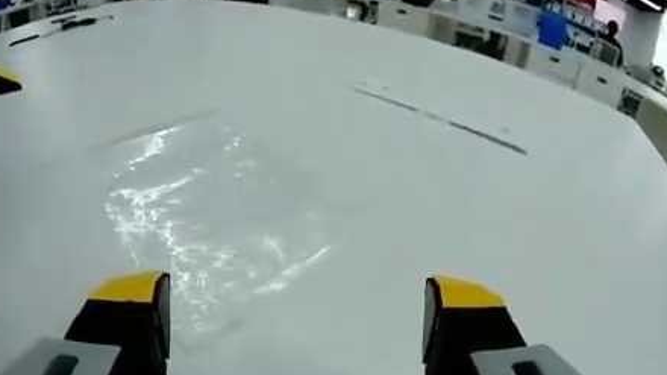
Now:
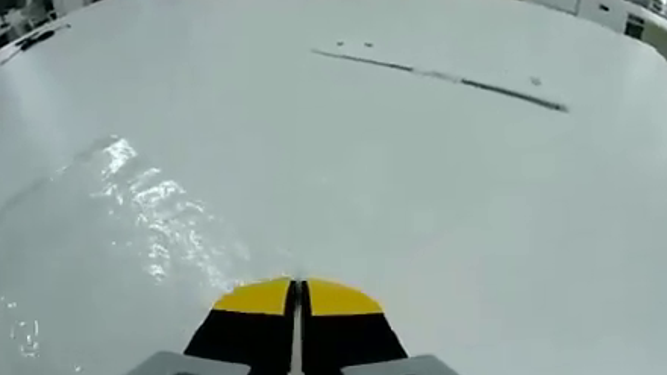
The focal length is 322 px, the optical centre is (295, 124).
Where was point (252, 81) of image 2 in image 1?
[297, 99]
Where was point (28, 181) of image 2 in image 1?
[108, 138]
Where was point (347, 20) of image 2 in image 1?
[369, 65]
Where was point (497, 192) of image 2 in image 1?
[464, 192]
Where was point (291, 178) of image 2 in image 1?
[330, 164]
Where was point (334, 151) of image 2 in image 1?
[358, 152]
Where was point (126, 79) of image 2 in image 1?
[188, 78]
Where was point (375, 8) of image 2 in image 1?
[391, 58]
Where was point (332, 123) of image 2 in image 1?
[357, 136]
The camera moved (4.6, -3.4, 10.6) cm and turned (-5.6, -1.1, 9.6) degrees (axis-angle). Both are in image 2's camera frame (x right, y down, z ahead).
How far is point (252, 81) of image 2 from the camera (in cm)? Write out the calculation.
Same point in image 1: (297, 99)
Lens distortion: small
Corrected for the turn = (297, 99) rotated by (5.6, 1.1, -9.6) degrees = (296, 67)
Shift in x = 296 − 252 = 44 px
Pixels from centre = 296 − 295 = 1 px
Depth = (focal length × move right − pixels from centre × move ahead) / shift = (322 × 4.6 − 1 × 10.6) / 44 = (1481.2 − 10.6) / 44 = 1470.6 / 44 = 33.4 cm
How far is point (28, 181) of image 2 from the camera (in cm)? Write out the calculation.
Same point in image 1: (108, 138)
Lens distortion: too large to triangulate
Depth ≈ 21.8 cm
